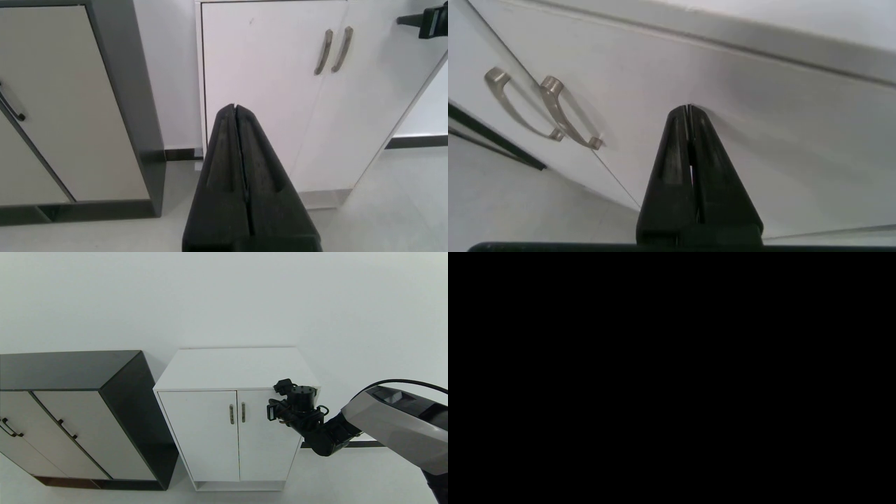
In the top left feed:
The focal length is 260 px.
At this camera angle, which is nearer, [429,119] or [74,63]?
[74,63]

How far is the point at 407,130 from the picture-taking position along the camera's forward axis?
4.177 feet

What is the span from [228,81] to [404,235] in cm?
96.8

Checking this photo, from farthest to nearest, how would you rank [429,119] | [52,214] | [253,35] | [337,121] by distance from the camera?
[429,119] > [52,214] > [337,121] > [253,35]

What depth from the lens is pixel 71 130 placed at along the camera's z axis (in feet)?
2.13

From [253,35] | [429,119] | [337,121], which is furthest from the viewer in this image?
[429,119]

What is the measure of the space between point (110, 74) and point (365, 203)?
1.09m

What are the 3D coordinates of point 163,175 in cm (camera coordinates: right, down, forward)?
(-26.4, 21.4, 110.6)

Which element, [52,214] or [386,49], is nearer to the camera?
[386,49]

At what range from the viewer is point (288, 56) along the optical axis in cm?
55.3

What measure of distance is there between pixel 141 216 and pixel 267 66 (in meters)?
0.77

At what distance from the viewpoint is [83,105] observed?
598 mm

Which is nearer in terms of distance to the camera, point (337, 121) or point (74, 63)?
point (74, 63)

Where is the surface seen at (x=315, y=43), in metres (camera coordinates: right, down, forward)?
(0.186, -0.170, 0.537)

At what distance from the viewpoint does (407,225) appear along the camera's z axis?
1047mm

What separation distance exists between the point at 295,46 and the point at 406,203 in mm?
969

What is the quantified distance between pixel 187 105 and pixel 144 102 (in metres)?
0.21

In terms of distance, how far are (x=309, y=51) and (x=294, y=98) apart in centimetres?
12.7

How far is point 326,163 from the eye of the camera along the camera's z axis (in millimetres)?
859

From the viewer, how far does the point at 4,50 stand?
487 millimetres

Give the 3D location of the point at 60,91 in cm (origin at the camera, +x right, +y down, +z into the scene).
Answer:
(-36.9, -7.9, 56.5)

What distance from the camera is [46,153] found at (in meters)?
0.70

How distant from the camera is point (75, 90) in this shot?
0.57m
